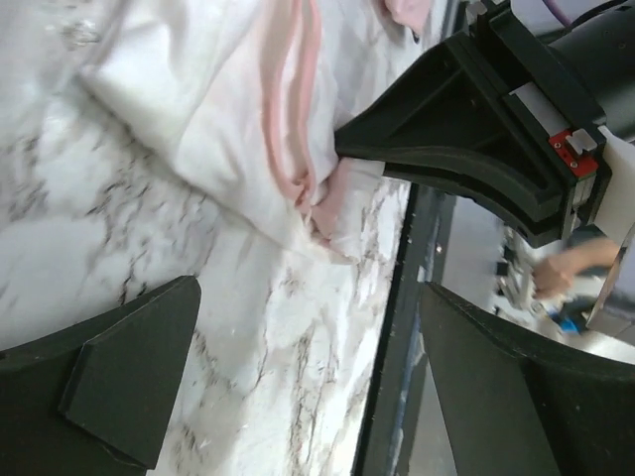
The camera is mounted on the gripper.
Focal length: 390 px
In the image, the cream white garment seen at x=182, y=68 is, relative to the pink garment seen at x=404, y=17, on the left.
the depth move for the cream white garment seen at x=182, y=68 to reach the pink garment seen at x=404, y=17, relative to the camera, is farther
